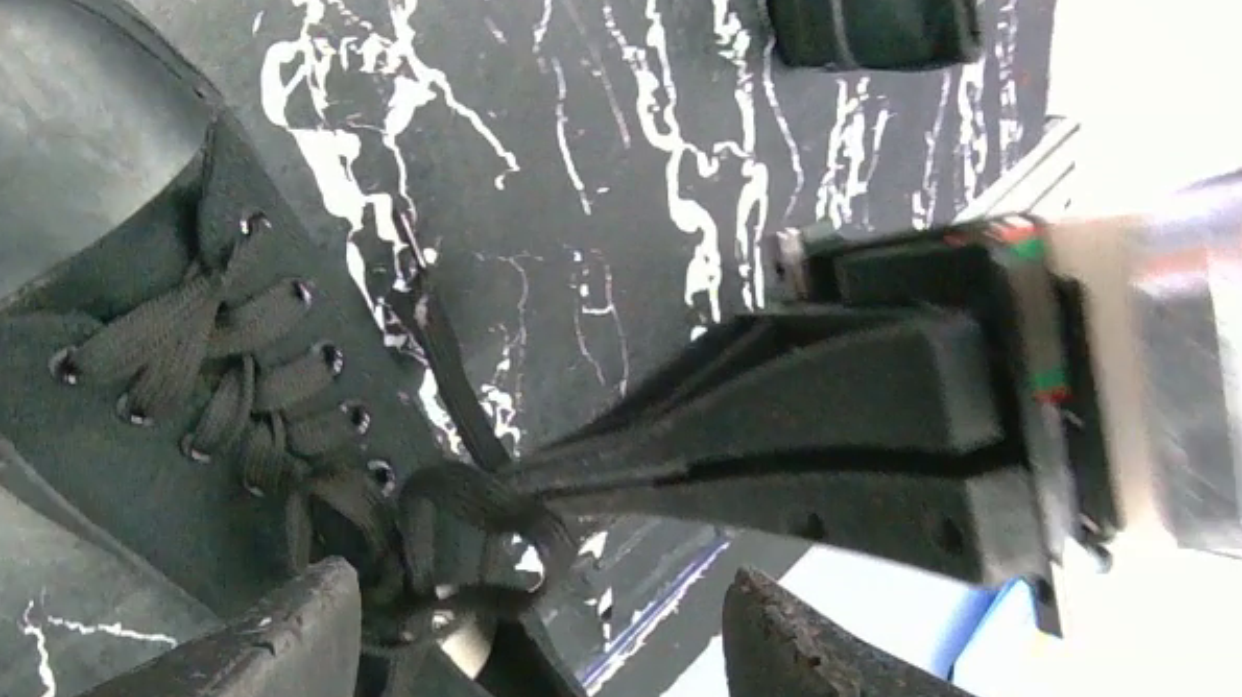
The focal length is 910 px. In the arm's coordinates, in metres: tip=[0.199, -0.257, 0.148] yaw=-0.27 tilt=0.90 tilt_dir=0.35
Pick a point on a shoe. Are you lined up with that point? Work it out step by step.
Shoe: at (97, 301)
Going straight down, the gripper lands at: (275, 443)
Error right in the picture: about -0.027 m
Error up in the picture: about 0.035 m
Picture right, in the arm's axes = (cos(yaw), sin(yaw)) = (cos(-0.27), sin(-0.27)) = (0.964, -0.267)
Picture up, in the arm's axes = (-sin(yaw), cos(yaw)) = (0.267, 0.964)
Move = error right * picture right + error up * picture up = -0.027 * (0.964, -0.267) + 0.035 * (0.267, 0.964) = (-0.017, 0.041) m
Target = tip + move = (0.199, -0.257) + (-0.017, 0.041) = (0.182, -0.216) m
Distance to move = sqrt((-0.017)^2 + 0.041^2) = 0.044 m
Lined up (within 0.02 m)? 0.044 >= 0.02, so no
